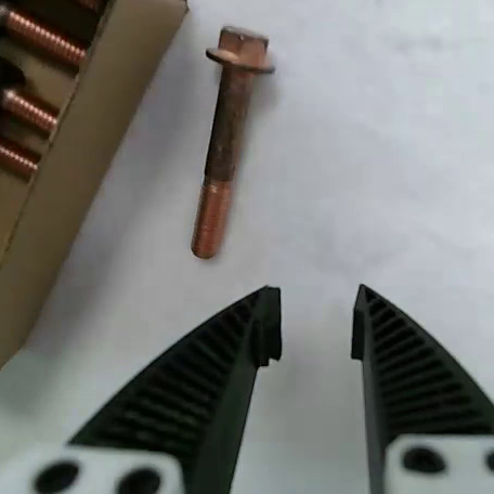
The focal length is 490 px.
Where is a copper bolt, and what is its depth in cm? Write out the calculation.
Pixel: (226, 138)
Endpoints: (227, 226), (242, 29)
Span in pixels = √((242 - 227)² + (226 - 29)²) = 198 px
Actual span ≈ 7.0 cm
Distance = focal length · actual span / span in pixels = 490 · 7.0 / 198 = 17.3 cm
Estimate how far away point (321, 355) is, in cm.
20.0
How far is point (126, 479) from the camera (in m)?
0.070
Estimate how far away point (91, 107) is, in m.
0.139
